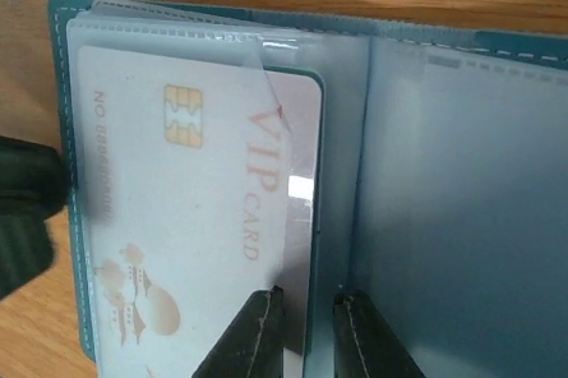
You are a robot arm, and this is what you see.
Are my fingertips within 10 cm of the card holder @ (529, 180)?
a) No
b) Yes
b
